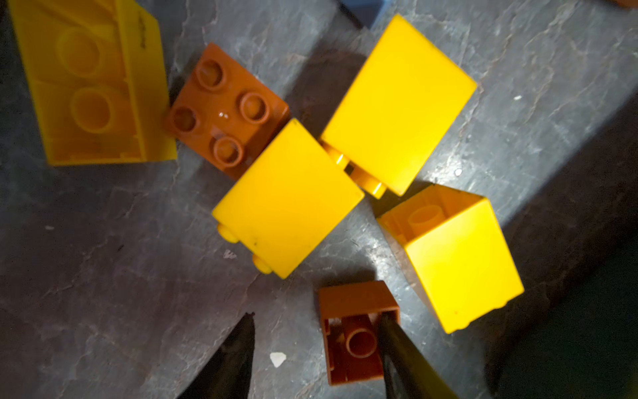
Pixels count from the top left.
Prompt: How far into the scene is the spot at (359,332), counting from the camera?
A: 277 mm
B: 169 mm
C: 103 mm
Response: C

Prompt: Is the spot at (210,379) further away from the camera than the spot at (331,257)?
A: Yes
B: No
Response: B

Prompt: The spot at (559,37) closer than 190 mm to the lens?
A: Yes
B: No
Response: A

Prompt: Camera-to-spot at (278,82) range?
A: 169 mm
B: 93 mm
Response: B

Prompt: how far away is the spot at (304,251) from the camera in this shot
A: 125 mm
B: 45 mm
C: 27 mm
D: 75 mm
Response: D

